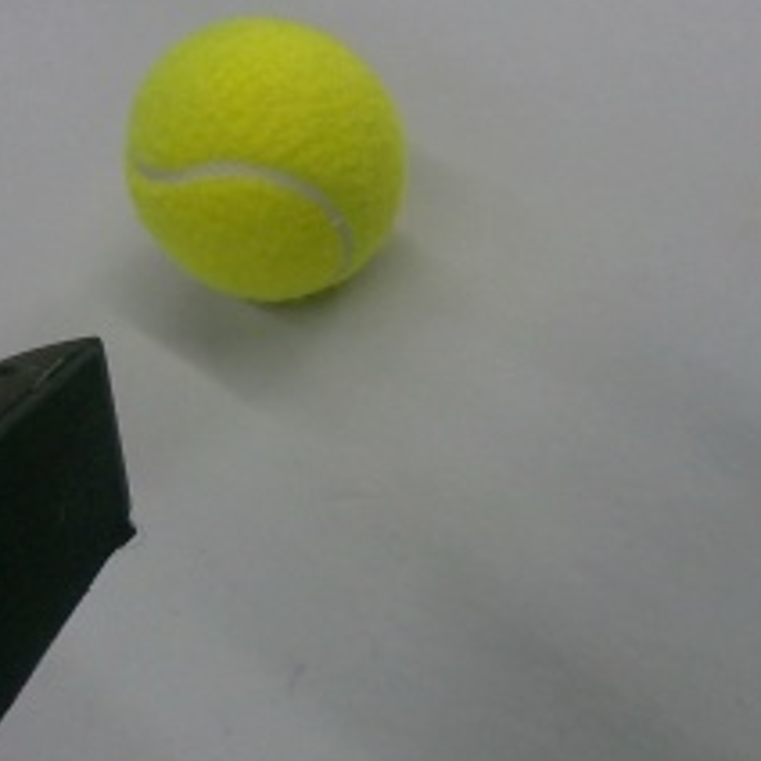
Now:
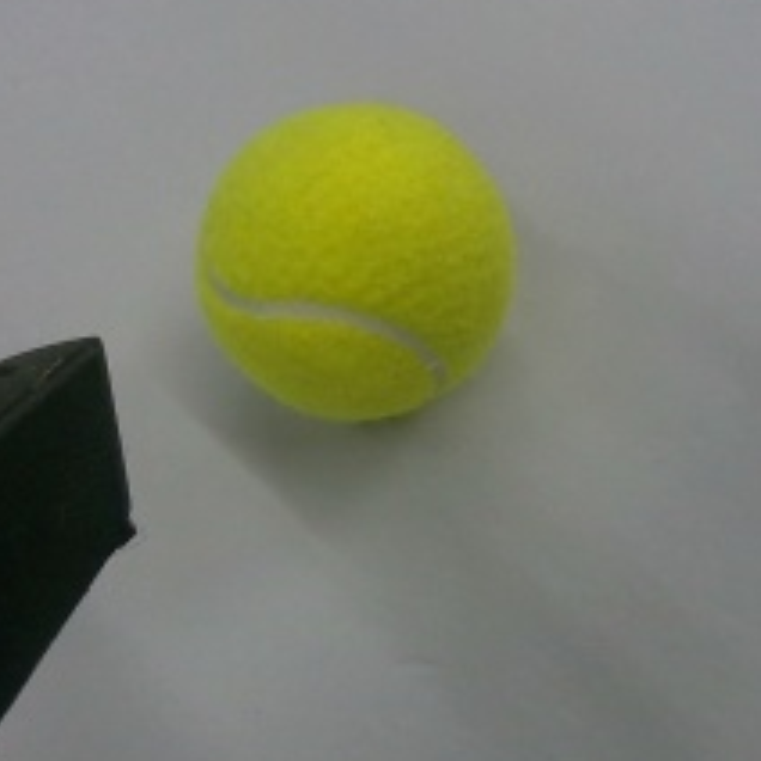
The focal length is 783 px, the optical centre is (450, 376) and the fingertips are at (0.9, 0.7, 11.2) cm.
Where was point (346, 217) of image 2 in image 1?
[248, 85]
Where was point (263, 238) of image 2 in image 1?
[179, 112]
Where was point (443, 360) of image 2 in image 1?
[346, 218]
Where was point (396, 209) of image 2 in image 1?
[291, 79]
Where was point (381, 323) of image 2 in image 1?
[285, 176]
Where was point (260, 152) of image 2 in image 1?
[172, 54]
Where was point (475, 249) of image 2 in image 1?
[364, 118]
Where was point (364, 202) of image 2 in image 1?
[263, 74]
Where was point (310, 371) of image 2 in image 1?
[228, 227]
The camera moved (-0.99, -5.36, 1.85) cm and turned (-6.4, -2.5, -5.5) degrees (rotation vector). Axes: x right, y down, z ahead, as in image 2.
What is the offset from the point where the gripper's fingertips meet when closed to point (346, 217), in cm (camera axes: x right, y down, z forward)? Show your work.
Match in image 1: (248, 85)
Lens distortion: small
Without the rotation = (248, 85) rotated by (6.4, 2.5, 5.5) degrees = (309, -33)
Disparity in y = -33 - 217 = -250 px
Pixels from centre = -33 - 376 = -409 px
Depth = (focal length * move down - pixels from centre * move ahead) / disparity = (783 * (-5.36) - (-409) * 1.85) / (-250) = (-4196.88 - (-756.65)) / (-250) = -3440.23 / (-250) = 13.8 cm
Right of the camera = (x - centre x) * depth / focal length = (346 - 450) * 13.8 / 783 = -1.8 cm
Down from the camera = (y - centre y) * depth / focal length = (217 - 376) * 13.8 / 783 = -2.8 cm
From the fingertips = (right, down, depth) - fingertips = (-1.8, -2.8, 13.8) - (0.9, 0.7, 11.2) = (-2.7, -3.5, 2.6) cm
Is that point where the fingertips would close? no
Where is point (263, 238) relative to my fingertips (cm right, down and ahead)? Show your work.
Match in image 1: (179, 112)
Lens distortion: small
Without the rotation = (179, 112) rotated by (6.4, 2.5, 5.5) degrees = (236, -10)
Disparity in y = -10 - 238 = -248 px
Pixels from centre = -10 - 376 = -386 px
Depth = (focal length * move down - pixels from centre * move ahead) / disparity = (783 * (-5.36) - (-386) * 1.85) / (-248) = (-4196.88 - (-714.1)) / (-248) = -3482.78 / (-248) = 14.0 cm
Right of the camera = (x - centre x) * depth / focal length = (263 - 450) * 14.0 / 783 = -3.3 cm
Down from the camera = (y - centre y) * depth / focal length = (238 - 376) * 14.0 / 783 = -2.5 cm
From the fingertips = (right, down, depth) - fingertips = (-3.3, -2.5, 14.0) - (0.9, 0.7, 11.2) = (-4.2, -3.2, 2.8) cm
Is that point where the fingertips would close? no
